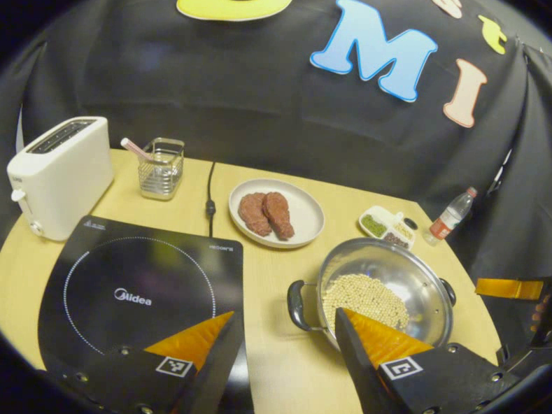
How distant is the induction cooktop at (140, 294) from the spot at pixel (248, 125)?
roughly 518 mm
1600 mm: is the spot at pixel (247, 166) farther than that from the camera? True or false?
false
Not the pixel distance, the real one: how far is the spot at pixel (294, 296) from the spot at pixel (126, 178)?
Straight line: 483 mm.
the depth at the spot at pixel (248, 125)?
It's roughly 570 mm from the lens.
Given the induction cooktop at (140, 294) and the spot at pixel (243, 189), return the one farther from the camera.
The spot at pixel (243, 189) is more distant.
